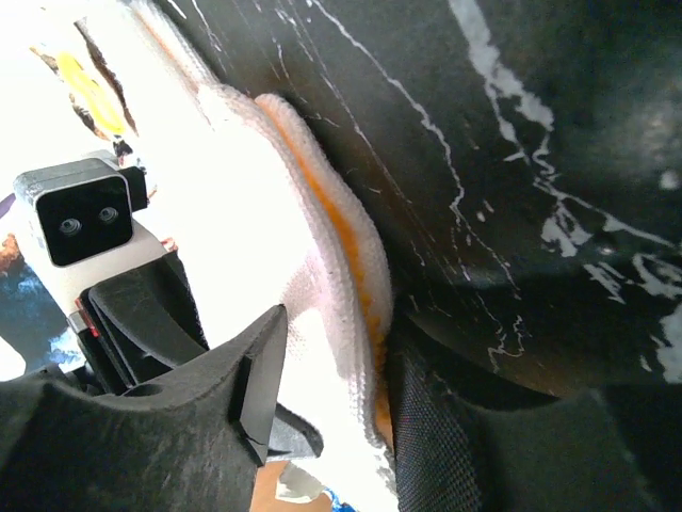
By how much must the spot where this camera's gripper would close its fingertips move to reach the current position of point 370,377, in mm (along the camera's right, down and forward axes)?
(11, 14, -30)

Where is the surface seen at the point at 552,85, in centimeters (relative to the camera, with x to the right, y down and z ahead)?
(2.4, -2.0, 4.8)

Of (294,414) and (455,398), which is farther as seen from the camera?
(294,414)

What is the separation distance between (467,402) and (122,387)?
0.620 ft

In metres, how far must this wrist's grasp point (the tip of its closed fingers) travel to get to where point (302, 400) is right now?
0.033

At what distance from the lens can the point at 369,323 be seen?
11.8 cm

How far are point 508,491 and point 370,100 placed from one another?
0.216 feet

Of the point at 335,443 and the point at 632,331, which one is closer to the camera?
the point at 632,331

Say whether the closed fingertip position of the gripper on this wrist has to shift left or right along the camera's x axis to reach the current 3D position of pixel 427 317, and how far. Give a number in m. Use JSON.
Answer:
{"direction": "right", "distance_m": 0.029}

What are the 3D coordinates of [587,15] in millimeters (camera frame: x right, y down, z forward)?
(24, -24, 41)

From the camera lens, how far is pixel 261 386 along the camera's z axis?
101mm

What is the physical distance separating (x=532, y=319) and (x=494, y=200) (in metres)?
0.029

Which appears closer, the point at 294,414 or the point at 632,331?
the point at 632,331

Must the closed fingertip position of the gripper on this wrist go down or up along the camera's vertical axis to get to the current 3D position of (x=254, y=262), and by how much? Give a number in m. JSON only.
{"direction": "up", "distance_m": 0.019}

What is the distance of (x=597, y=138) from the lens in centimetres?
4.8

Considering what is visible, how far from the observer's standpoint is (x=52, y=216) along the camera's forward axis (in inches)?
7.25

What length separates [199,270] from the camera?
0.608 ft

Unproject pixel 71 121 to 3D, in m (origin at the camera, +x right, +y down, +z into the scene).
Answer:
(-0.419, -0.216, 0.641)

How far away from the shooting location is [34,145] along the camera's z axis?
2.045ft

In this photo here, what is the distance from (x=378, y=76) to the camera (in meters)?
0.071

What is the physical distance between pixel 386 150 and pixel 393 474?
100 millimetres

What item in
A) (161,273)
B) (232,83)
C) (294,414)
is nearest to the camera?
(232,83)

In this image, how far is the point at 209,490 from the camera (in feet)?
0.221

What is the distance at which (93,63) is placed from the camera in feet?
1.039

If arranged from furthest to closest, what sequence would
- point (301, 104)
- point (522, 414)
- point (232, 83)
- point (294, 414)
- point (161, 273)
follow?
point (161, 273) → point (294, 414) → point (232, 83) → point (301, 104) → point (522, 414)

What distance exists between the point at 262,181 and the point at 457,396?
78 mm

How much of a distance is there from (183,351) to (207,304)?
2.3 cm
